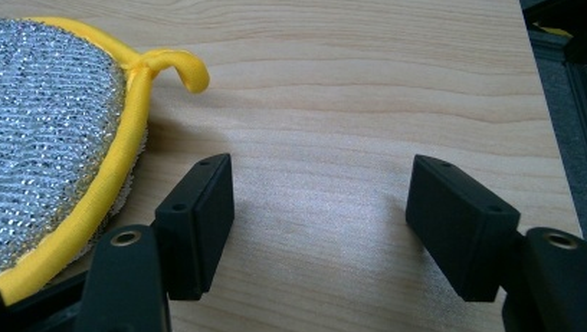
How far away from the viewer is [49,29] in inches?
4.34

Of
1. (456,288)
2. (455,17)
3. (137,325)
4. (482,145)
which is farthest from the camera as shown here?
(455,17)

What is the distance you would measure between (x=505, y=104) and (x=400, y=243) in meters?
0.080

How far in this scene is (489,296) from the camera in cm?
7.0

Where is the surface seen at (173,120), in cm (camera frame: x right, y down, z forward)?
(-5.0, -1.9, 13.1)

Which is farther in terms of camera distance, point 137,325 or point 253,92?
point 253,92

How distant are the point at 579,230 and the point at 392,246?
6.7 cm

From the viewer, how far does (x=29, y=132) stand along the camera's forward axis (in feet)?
0.286

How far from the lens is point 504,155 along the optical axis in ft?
0.397

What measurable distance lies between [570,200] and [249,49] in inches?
5.69

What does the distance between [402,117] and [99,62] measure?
113mm

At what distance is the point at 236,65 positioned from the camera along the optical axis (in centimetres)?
14.4

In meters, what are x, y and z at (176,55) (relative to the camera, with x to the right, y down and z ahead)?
(-0.037, -0.035, 0.099)

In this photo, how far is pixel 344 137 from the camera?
0.126 meters

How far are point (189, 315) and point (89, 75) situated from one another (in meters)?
0.081

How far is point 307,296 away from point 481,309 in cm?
5.5

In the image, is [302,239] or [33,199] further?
[302,239]

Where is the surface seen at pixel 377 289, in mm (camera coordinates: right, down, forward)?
(27, 40, 100)

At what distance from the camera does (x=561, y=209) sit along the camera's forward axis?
0.111 metres

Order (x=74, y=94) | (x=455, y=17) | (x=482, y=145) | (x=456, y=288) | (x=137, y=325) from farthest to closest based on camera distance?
(x=455, y=17) → (x=482, y=145) → (x=74, y=94) → (x=456, y=288) → (x=137, y=325)

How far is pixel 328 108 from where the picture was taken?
13.3 centimetres

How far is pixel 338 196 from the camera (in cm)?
11.5

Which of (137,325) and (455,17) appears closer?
(137,325)
